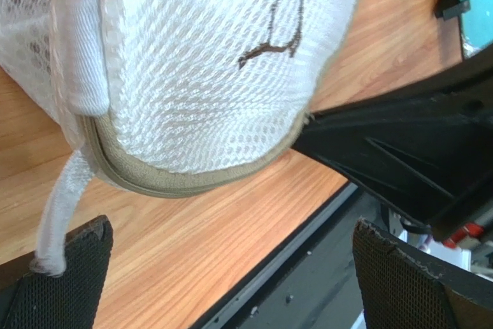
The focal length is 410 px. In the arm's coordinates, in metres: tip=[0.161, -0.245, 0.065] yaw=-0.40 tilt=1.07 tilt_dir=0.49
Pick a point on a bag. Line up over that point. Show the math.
Bag: pixel (202, 57)
Spot straight below the gripper: (131, 204)
Gap right in the image ≈ -0.026 m (as if seen from straight overhead; perspective puts the point's pixel right of the landing spot)
Gap up in the image ≈ 0.056 m
Image right, in the arm's axes = (cos(yaw), sin(yaw)) = (cos(-0.40), sin(-0.40)) = (0.921, -0.389)
Image up, in the arm's axes = (-sin(yaw), cos(yaw)) = (0.389, 0.921)
Move = gap right * image right + gap up * image up = -0.026 * (0.921, -0.389) + 0.056 * (0.389, 0.921) = (-0.002, 0.062) m
Goal = tip + move = (0.161, -0.245) + (-0.002, 0.062) = (0.159, -0.183) m
Length of the move = sqrt((-0.002)^2 + 0.062^2) = 0.062 m
Already lined up (within 0.02 m)? 0.062 >= 0.02, so no
